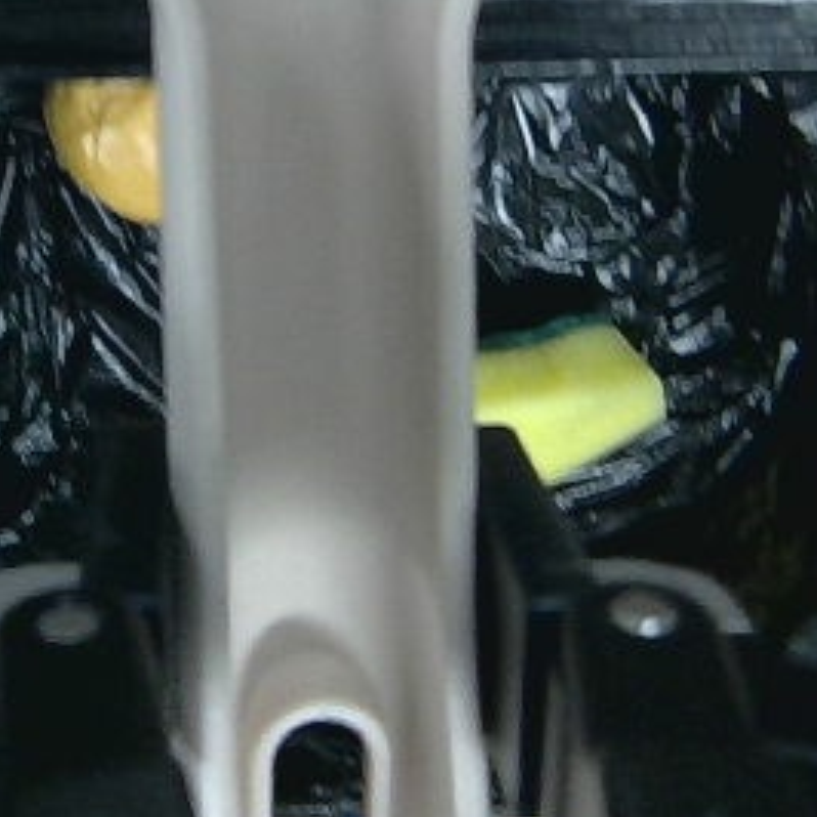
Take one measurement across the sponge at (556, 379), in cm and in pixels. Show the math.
True size ≈ 4.0 cm
Endpoints: (529, 331), (600, 457)
Size in the image = √((600 - 529)² + (457 - 331)²) = 145 px
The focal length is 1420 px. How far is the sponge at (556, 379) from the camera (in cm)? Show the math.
Depth = focal length × true size / size in the image = 1420 × 4.0 / 145 = 39.2 cm
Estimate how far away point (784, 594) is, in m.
0.407
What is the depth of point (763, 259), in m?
0.369
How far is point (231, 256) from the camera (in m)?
0.142
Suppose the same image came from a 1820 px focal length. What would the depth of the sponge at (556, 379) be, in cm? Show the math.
Depth = focal length × true size / size in the image = 1820 × 4.0 / 145 = 50.2 cm
